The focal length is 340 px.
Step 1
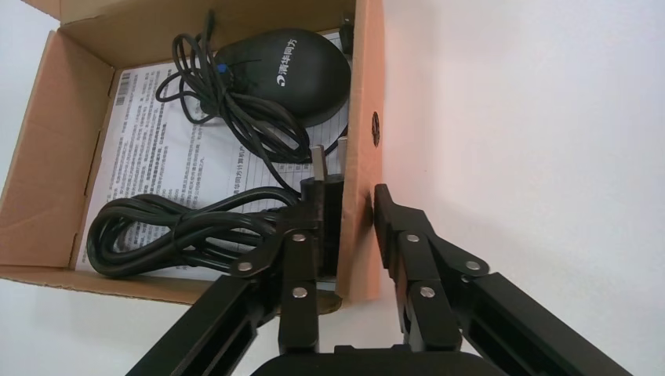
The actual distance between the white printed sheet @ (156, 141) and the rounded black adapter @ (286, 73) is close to 14.1 cm.
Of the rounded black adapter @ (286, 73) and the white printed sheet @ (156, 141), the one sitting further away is the white printed sheet.
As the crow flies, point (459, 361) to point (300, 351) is 3.2 cm.
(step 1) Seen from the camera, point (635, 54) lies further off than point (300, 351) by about 12.4 cm.
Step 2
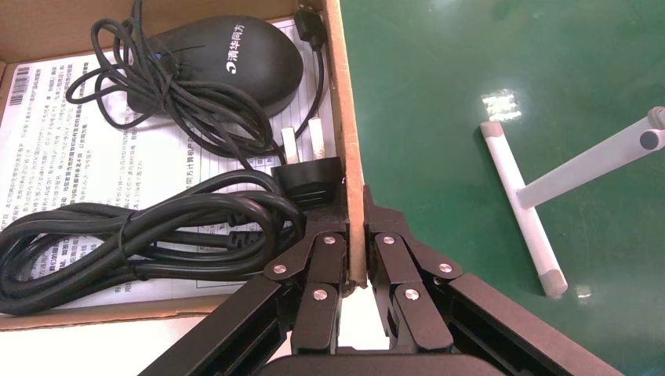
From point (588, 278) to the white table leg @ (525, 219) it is 27.2 cm.
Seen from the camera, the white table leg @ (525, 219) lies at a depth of 107.0 cm.
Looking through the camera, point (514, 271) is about 106.2 cm away.
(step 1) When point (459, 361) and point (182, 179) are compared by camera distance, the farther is point (182, 179).
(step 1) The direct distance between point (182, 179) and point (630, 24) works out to 31.5 cm.
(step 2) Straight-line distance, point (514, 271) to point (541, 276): 7.5 cm.
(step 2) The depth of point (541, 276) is 104.1 cm.
